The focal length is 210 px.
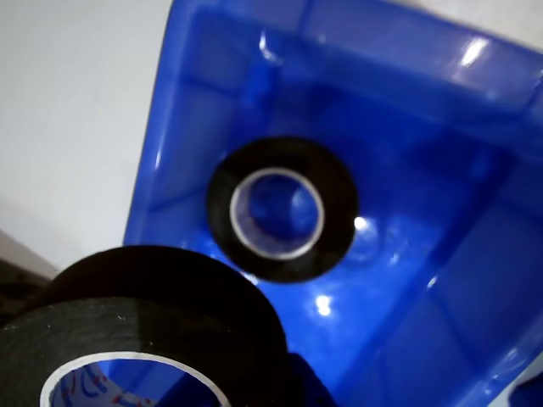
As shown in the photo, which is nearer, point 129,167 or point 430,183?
point 430,183

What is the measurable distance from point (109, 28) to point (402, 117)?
217mm

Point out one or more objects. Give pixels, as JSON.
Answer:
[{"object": "bin", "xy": [212, 77]}]

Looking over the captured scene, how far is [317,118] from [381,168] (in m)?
0.053

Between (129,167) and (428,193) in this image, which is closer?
(428,193)

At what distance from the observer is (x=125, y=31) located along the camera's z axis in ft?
0.497

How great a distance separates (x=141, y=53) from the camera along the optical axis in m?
0.154

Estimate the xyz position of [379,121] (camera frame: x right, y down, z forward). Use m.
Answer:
(0.071, -0.051, 0.130)

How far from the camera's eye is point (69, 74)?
17.5 cm

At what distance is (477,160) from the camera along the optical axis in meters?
0.123

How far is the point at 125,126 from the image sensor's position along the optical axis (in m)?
0.177

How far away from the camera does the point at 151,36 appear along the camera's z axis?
14.8 cm

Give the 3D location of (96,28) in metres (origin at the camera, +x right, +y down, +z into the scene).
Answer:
(-0.130, -0.135, 0.156)

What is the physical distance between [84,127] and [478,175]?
305 millimetres

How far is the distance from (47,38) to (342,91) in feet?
0.808

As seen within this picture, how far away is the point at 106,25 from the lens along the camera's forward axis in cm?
15.3

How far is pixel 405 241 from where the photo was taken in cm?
14.8
